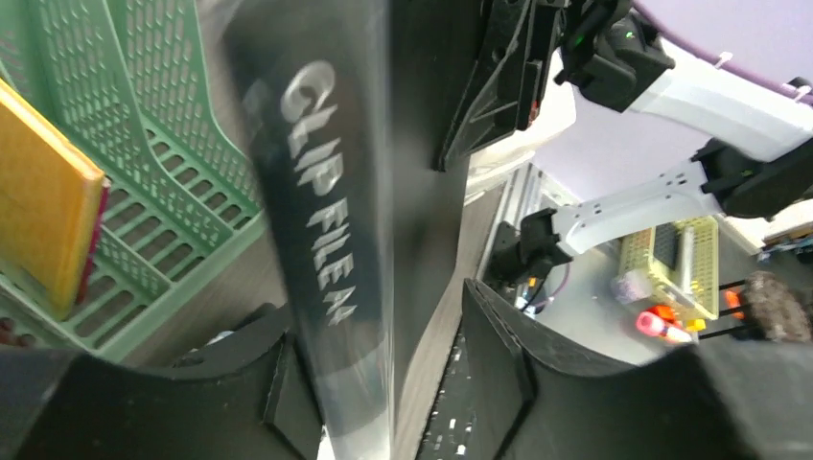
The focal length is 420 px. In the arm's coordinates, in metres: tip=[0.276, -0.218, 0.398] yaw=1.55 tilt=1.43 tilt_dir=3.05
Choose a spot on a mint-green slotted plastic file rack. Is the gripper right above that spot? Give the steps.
Mint-green slotted plastic file rack: at (123, 100)
Going straight down, the gripper lands at: (241, 411)
Error right in the image ≈ -0.172 m
Error up in the image ≈ 0.232 m
Image right, in the arm's axes = (cos(yaw), sin(yaw)) = (cos(1.55), sin(1.55)) = (0.021, 1.000)
Image up, in the arm's axes = (-sin(yaw), cos(yaw)) = (-1.000, 0.021)
Move = error right * image right + error up * image up = -0.172 * (0.021, 1.000) + 0.232 * (-1.000, 0.021) = (-0.236, -0.167) m
Goal = tip + move = (0.276, -0.218) + (-0.236, -0.167) = (0.040, -0.385) m
Distance to move = sqrt((-0.236)^2 + (-0.167)^2) = 0.289 m
Lined up (within 0.02 m)? 0.289 >= 0.02, so no
